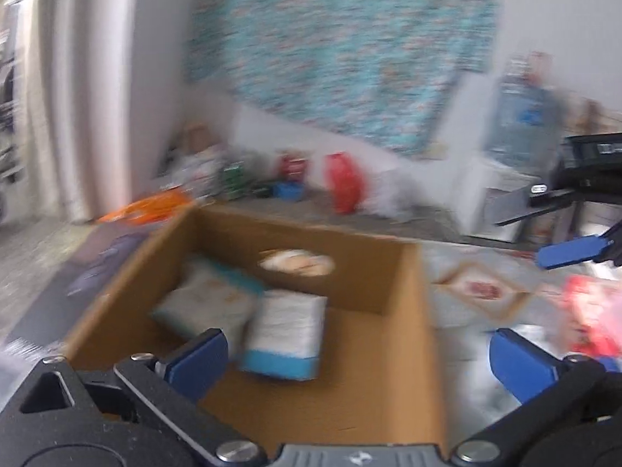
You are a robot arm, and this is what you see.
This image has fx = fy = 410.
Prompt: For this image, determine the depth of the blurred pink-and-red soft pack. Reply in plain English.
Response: Looking through the camera, the blurred pink-and-red soft pack is about 0.53 meters away.

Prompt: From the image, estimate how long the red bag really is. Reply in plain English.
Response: Based on the photo, the length of the red bag is estimated at 0.28 meters.

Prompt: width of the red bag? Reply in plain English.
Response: The red bag is roughly 0.17 meters across.

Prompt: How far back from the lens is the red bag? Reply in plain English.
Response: Along the camera's viewing axis, the red bag is 1.80 meters out.

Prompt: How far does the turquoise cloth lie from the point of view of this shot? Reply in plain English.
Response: In camera coordinates, the turquoise cloth has a depth of 1.64 meters.

